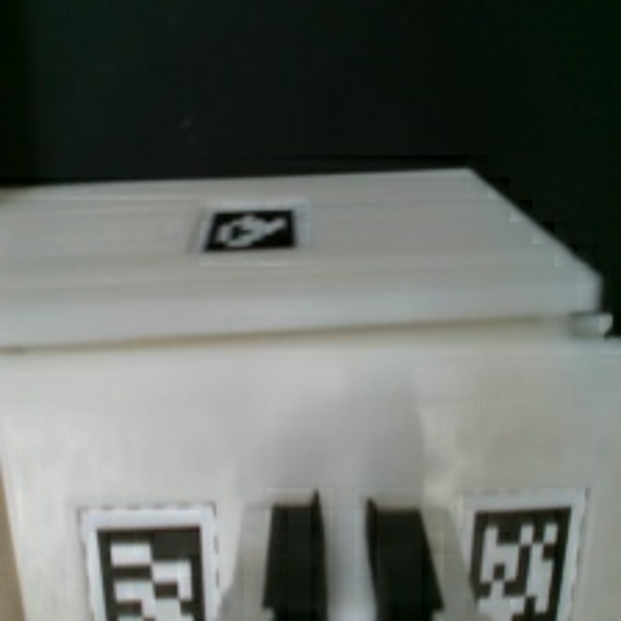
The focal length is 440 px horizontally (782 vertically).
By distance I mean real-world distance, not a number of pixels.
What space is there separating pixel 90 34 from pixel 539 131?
12.8 cm

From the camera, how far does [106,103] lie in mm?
121

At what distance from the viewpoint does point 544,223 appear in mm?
137

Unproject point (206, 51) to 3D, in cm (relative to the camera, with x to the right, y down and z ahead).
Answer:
(-3.0, -3.9, 12.0)

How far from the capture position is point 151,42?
0.390 ft

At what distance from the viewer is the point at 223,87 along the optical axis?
0.402ft

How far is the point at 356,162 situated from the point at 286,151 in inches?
0.81

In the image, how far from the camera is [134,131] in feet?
0.403

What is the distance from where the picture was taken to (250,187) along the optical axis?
125 millimetres

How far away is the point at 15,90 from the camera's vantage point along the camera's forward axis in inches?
4.66

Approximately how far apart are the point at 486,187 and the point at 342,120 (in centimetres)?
4.6

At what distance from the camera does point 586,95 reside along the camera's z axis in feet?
0.427

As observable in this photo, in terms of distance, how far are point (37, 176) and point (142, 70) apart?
0.035m

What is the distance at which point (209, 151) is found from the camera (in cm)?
12.5

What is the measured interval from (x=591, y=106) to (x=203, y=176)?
115 mm

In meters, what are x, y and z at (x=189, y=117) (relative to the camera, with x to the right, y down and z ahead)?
(-0.035, -0.030, 0.123)

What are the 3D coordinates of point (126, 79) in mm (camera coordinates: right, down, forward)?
(-52, -35, 120)

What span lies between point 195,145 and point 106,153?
0.080 ft
